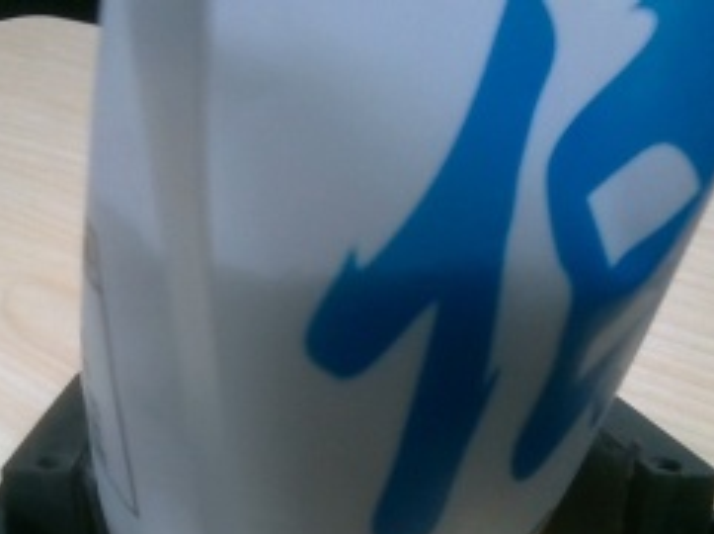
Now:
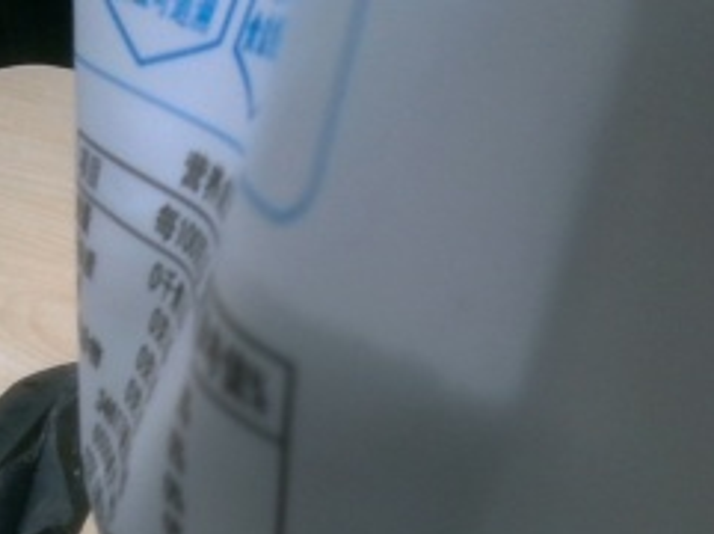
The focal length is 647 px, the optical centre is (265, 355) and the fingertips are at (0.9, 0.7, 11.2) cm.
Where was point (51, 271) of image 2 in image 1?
[29, 251]
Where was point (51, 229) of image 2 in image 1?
[35, 203]
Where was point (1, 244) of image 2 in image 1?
out of view
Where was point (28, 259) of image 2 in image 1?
[6, 237]
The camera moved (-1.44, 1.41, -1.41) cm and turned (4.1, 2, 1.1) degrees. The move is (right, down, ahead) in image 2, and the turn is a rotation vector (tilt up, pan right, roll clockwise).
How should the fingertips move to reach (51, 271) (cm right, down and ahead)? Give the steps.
Match in image 1: (29, 251)
Lens distortion: small
Corrected for the turn = (29, 251) rotated by (-4.1, -2, -1.1) degrees = (4, 302)
Shift in x = 4 - 51 = -47 px
Pixels from centre = 4 - 265 = -261 px
Depth = (focal length · move right - pixels from centre · move ahead) / shift = (647 · (-1.44) - (-261) · (-1.41)) / (-47) = (-931.68 - 368.01) / (-47) = -1299.69 / (-47) = 27.7 cm
Right of the camera = (x - centre x) · depth / focal length = (51 - 265) · 27.7 / 647 = -9.2 cm
Down from the camera = (y - centre y) · depth / focal length = (271 - 355) · 27.7 / 647 = -3.6 cm
Offset = (right, down, depth) - fingertips = (-9.2, -3.6, 27.7) - (0.9, 0.7, 11.2) = (-10.1, -4.3, 16.5) cm
Would the fingertips close on that exact spot? no
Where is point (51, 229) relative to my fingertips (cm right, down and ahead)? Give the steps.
Match in image 1: (35, 203)
Lens distortion: small
Corrected for the turn = (35, 203) rotated by (-4.1, -2, -1.1) degrees = (10, 254)
Shift in x = 10 - 51 = -41 px
Pixels from centre = 10 - 265 = -255 px
Depth = (focal length · move right - pixels from centre · move ahead) / shift = (647 · (-1.44) - (-255) · (-1.41)) / (-41) = (-931.68 - 359.55) / (-41) = -1291.23 / (-41) = 31.5 cm
Right of the camera = (x - centre x) · depth / focal length = (51 - 265) · 31.5 / 647 = -10.4 cm
Down from the camera = (y - centre y) · depth / focal length = (229 - 355) · 31.5 / 647 = -6.1 cm
Offset = (right, down, depth) - fingertips = (-10.4, -6.1, 31.5) - (0.9, 0.7, 11.2) = (-11.3, -6.8, 20.3) cm
Would the fingertips close on that exact spot? no
